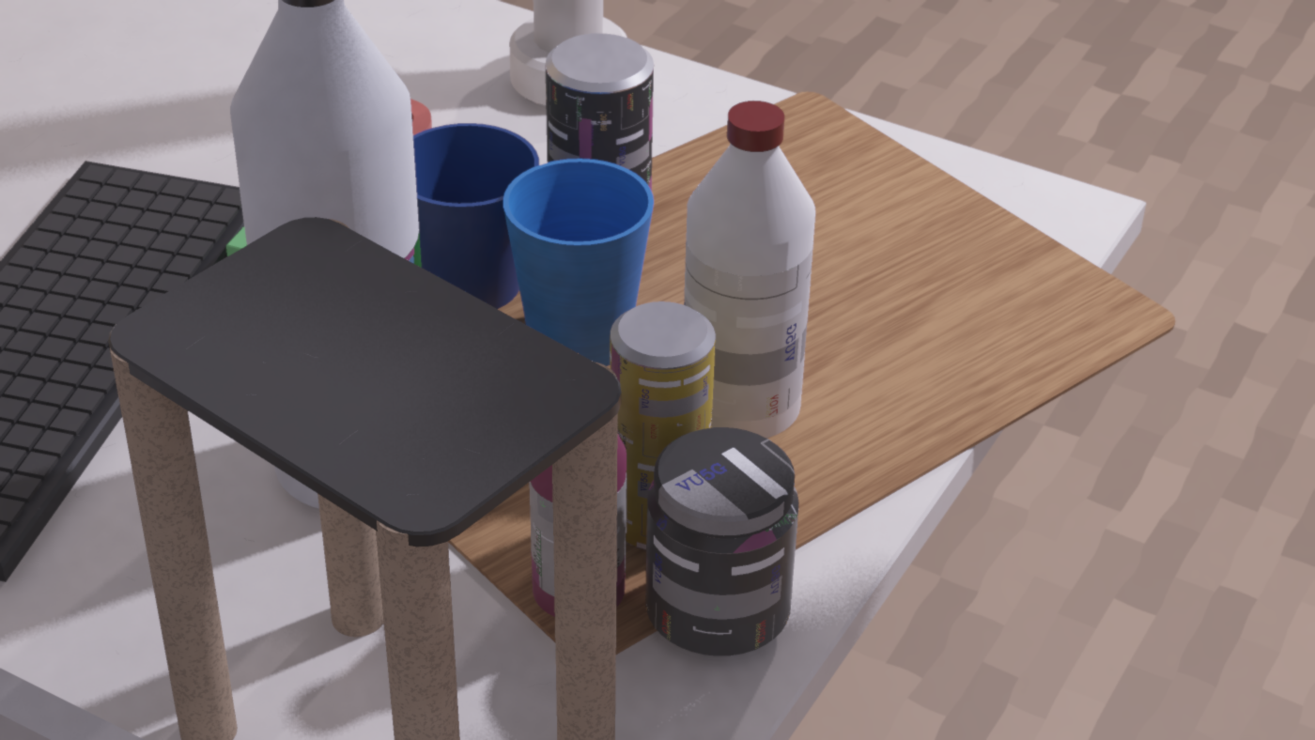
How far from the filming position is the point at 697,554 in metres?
1.056

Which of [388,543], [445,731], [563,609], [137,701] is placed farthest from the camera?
[137,701]

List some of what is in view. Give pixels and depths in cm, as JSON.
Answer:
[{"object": "cup", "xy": [471, 229], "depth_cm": 126.8}]

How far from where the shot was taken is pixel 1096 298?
134.4cm

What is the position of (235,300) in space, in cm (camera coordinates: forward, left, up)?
(93.4, 18.1, 3.0)

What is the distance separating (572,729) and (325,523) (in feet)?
0.540

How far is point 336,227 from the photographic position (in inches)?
38.45

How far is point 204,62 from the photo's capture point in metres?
1.547

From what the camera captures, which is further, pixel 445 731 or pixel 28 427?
pixel 28 427

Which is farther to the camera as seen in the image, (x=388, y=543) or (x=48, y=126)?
(x=48, y=126)

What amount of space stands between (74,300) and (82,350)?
0.054 meters

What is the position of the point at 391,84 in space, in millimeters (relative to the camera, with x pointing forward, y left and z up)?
(1058, 129, 139)

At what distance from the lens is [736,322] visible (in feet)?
3.876

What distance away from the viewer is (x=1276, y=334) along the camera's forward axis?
2.519 metres

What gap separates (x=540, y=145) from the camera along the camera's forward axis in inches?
57.94

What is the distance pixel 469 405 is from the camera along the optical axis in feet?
2.896

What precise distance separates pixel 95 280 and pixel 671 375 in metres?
0.426

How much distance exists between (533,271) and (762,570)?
0.846 ft
